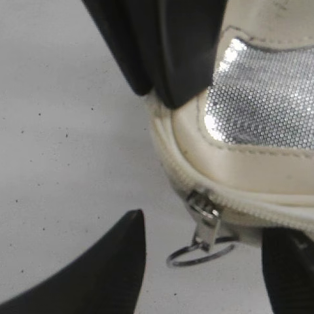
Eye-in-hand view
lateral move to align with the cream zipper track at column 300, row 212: Right by 3 centimeters
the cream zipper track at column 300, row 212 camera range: 9 centimeters
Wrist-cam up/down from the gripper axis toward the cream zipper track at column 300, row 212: Up
